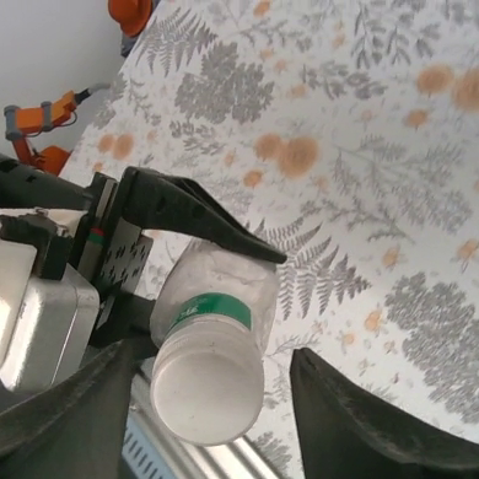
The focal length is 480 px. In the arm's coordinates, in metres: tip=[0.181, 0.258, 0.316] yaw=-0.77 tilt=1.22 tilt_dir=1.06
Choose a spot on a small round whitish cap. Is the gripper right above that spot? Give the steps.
Small round whitish cap: pixel (206, 383)
Where the gripper would land: (235, 360)
Error right in the picture ≈ -0.010 m
Error up in the picture ≈ -0.007 m
Picture right, in the arm's axes = (cos(yaw), sin(yaw)) = (cos(-0.77), sin(-0.77)) = (0.718, -0.696)
Picture up, in the arm's axes = (-sin(yaw), cos(yaw)) = (0.696, 0.718)
Move = error right * picture right + error up * picture up = -0.010 * (0.718, -0.696) + (-0.007) * (0.696, 0.718) = (-0.012, 0.002) m
Goal = tip + move = (0.181, 0.258) + (-0.012, 0.002) = (0.169, 0.260) m
Length of the move = sqrt((-0.012)^2 + 0.002^2) = 0.012 m
Lined up (within 0.02 m)? 0.012 < 0.02, so yes
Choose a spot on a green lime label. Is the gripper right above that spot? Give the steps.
Green lime label: pixel (218, 303)
Where the gripper would land: (235, 360)
Error right in the picture ≈ -0.026 m
Error up in the picture ≈ 0.029 m
Picture right, in the arm's axes = (cos(yaw), sin(yaw)) = (cos(-0.77), sin(-0.77)) = (0.718, -0.696)
Picture up, in the arm's axes = (-sin(yaw), cos(yaw)) = (0.696, 0.718)
Move = error right * picture right + error up * picture up = -0.026 * (0.718, -0.696) + 0.029 * (0.696, 0.718) = (0.002, 0.039) m
Goal = tip + move = (0.181, 0.258) + (0.002, 0.039) = (0.183, 0.297) m
Length of the move = sqrt(0.002^2 + 0.039^2) = 0.039 m
Lined up (within 0.02 m)? 0.039 >= 0.02, so no
